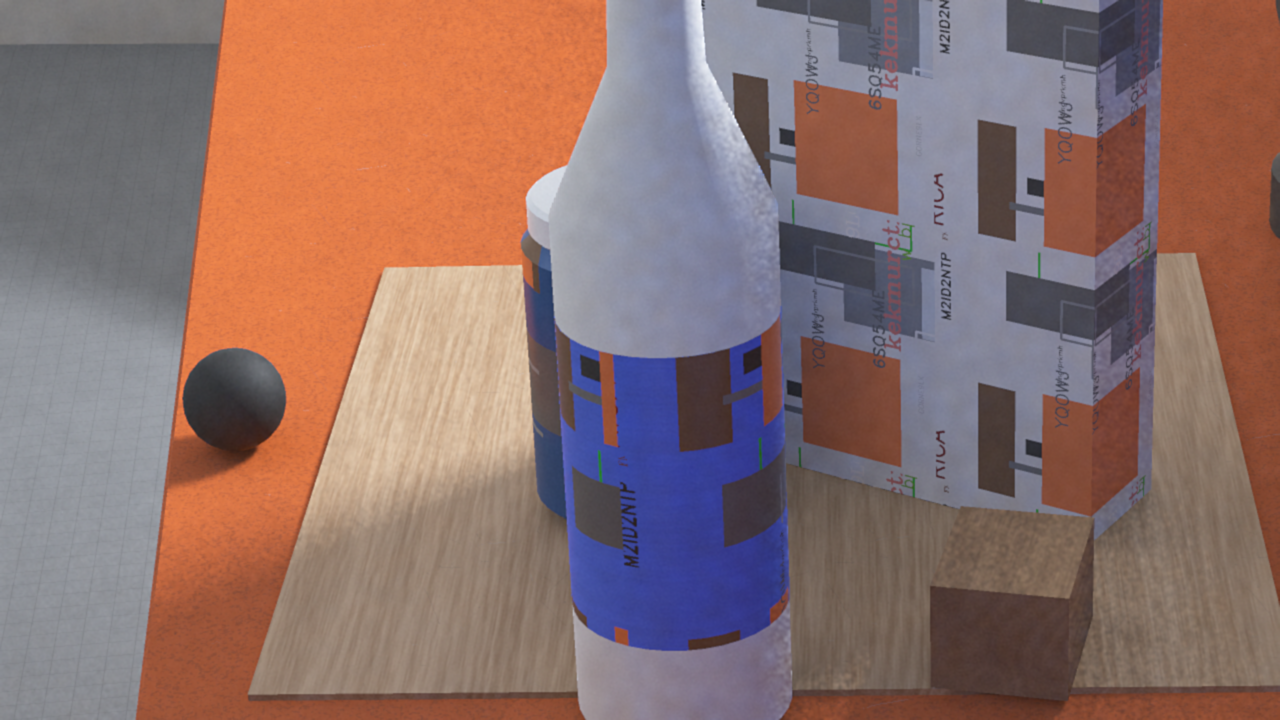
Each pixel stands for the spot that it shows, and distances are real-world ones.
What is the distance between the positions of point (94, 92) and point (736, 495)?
2.818m

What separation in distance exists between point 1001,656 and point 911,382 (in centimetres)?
15.5

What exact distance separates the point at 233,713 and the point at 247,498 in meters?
0.167

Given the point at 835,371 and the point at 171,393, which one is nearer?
the point at 835,371

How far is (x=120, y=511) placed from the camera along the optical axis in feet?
9.313

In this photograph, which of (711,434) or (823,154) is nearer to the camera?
(711,434)

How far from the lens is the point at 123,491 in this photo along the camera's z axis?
287.3cm

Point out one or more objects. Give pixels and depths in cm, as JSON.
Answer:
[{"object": "block", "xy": [1012, 603], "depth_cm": 112.9}]

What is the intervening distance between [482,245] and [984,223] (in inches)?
15.09

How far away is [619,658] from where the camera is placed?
1.113 metres

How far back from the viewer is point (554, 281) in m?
1.078

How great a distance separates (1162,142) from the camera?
1.616m

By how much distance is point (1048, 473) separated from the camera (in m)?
1.239

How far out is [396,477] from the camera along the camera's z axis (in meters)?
1.318

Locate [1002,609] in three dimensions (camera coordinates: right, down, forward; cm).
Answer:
(12.6, 8.7, 113.1)

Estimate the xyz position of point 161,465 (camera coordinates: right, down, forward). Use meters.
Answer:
(-0.429, 0.094, 2.916)

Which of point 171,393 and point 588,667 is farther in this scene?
point 171,393

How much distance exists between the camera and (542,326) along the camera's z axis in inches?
48.72
